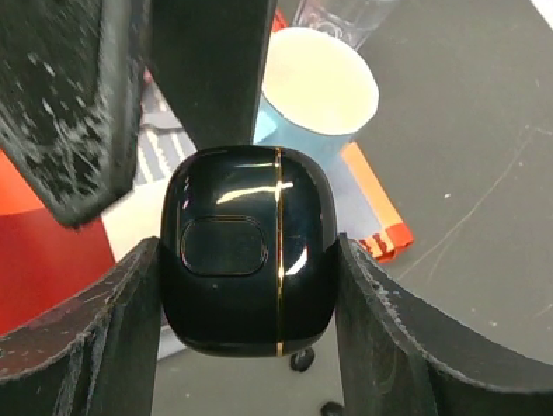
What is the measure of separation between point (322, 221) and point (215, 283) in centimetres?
3.0

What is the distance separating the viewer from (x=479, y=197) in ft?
1.63

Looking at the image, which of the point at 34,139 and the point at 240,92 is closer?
the point at 34,139

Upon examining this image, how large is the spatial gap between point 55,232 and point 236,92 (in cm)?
22.8

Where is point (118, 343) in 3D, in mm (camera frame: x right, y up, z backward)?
(-26, -22, -90)

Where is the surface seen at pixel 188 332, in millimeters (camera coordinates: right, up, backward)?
(-22, -30, -136)

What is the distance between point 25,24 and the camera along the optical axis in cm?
8.0

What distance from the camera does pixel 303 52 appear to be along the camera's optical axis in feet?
1.18

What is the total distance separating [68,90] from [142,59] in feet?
0.04

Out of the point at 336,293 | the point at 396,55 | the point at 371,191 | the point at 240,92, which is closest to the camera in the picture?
the point at 336,293

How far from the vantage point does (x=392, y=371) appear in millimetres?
85

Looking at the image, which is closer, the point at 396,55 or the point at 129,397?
the point at 129,397

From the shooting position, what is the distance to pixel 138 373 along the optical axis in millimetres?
106

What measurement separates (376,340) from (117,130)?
5.5 centimetres

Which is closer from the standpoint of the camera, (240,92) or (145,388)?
(145,388)

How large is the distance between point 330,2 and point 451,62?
18.5 centimetres

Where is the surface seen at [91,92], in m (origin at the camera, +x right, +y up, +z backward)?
(-0.028, 0.017, -0.081)

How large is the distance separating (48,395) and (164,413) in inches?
11.33

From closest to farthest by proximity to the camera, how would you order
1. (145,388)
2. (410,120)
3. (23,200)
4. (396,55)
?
(145,388)
(23,200)
(410,120)
(396,55)

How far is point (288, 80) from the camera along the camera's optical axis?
1.204ft

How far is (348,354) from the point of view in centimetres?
12.4

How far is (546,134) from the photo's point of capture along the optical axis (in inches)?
22.49

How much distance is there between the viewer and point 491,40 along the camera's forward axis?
2.034 feet
